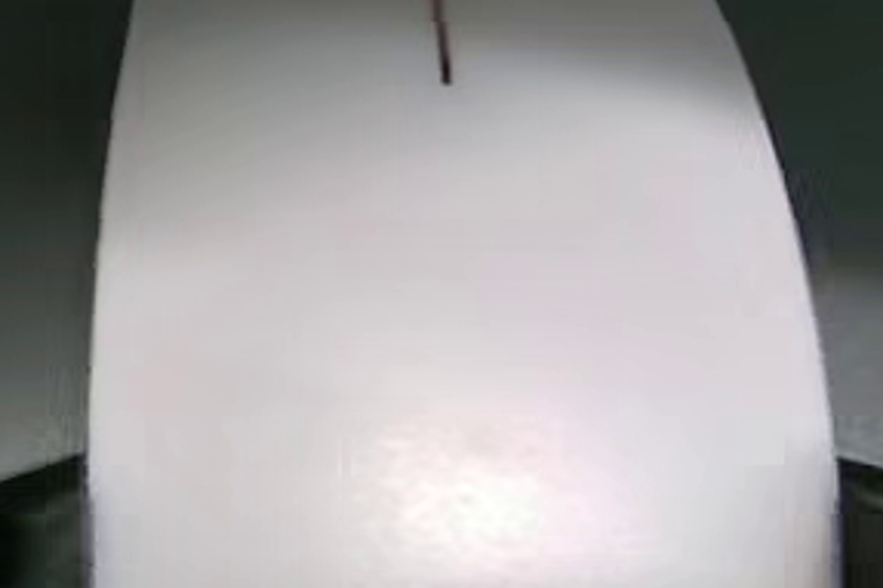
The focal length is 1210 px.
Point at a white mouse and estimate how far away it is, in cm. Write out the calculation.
Location: (459, 444)
Edge pixels: (93, 347), (816, 347)
Apparent span = 816 − 93 = 723 px
True span ≈ 4.7 cm
Distance = focal length × true span / apparent span = 1210 × 4.7 / 723 = 7.9 cm
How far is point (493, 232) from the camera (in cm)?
8.0
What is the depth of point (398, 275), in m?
0.077
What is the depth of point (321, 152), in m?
0.082
